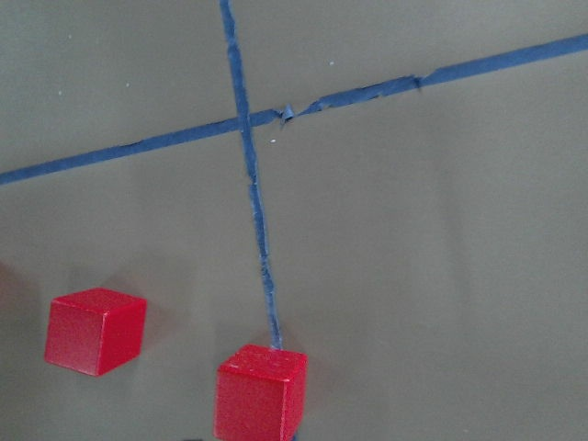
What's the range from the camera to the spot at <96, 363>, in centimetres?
29.9 centimetres

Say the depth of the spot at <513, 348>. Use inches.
11.0 inches

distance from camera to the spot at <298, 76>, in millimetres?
312 millimetres

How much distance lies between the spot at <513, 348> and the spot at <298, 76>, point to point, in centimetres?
23.9 centimetres

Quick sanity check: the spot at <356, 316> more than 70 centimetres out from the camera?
no

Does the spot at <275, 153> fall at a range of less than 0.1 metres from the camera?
no

